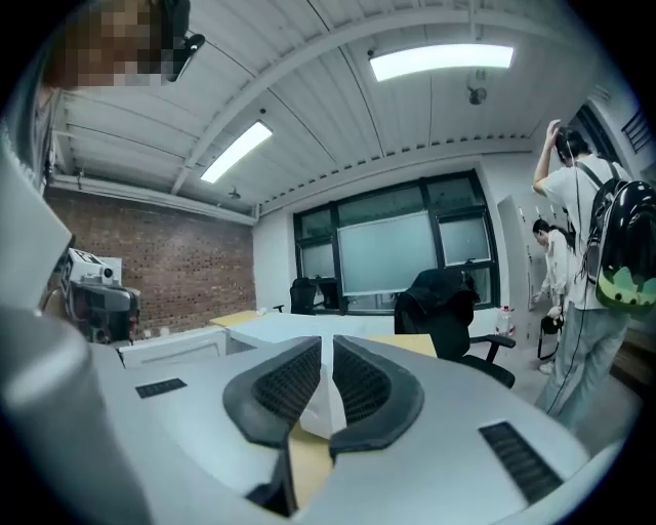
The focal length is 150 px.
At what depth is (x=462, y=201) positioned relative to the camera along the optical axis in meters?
1.929

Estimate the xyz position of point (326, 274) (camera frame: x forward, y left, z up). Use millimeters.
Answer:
(2999, 48, -177)

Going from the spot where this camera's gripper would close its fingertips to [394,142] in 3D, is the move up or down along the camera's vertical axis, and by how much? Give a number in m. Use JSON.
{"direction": "up", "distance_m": 1.745}

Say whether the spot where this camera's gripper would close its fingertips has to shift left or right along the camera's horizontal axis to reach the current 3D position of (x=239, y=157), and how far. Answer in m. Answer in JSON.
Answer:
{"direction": "left", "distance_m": 0.952}

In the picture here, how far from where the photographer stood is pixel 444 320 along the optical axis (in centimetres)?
88.1

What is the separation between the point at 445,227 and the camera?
2051mm

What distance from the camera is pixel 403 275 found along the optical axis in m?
2.383

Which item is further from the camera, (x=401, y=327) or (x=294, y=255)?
(x=294, y=255)

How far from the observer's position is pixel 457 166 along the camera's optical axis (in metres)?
1.745

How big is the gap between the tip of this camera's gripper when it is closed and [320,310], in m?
3.032

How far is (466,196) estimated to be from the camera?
1892 mm

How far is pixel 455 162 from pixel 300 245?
3108 mm

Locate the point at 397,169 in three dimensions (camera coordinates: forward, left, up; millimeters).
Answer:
(2044, -1030, 1443)

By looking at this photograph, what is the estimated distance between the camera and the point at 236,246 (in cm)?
314.9

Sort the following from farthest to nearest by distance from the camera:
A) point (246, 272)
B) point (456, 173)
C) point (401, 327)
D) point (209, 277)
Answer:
point (246, 272) → point (209, 277) → point (456, 173) → point (401, 327)

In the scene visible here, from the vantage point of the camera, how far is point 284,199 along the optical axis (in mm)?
2982

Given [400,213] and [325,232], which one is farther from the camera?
[325,232]

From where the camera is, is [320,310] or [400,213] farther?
[320,310]

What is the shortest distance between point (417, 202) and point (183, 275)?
4.164 m

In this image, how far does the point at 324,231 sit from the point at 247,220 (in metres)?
1.708

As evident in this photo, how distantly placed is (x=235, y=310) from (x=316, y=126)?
3501mm

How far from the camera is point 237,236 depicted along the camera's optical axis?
10.443 feet

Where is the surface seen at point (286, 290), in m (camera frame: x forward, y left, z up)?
(3.044, 0.847, -0.511)

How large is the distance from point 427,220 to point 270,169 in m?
2.626

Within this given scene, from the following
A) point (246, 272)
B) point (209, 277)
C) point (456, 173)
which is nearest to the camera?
point (456, 173)

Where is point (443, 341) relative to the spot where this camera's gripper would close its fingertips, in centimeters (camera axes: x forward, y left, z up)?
(72.7, -75.8, -45.2)

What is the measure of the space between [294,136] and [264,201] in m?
1.866
